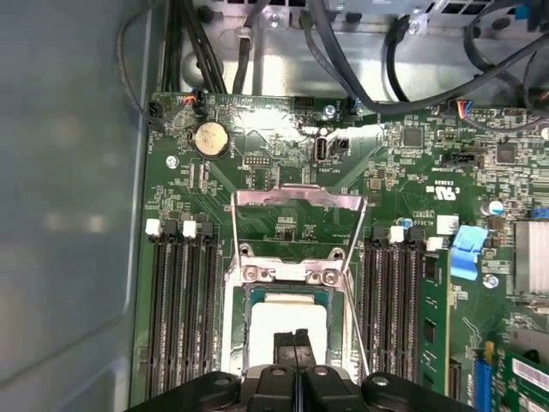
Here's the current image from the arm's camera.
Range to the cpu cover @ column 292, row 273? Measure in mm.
197 mm
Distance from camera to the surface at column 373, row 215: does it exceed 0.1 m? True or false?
true
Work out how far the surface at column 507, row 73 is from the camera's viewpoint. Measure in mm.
203 mm
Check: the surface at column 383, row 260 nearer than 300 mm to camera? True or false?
true
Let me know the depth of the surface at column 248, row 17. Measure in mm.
223 mm
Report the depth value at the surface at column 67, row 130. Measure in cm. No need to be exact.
13 cm
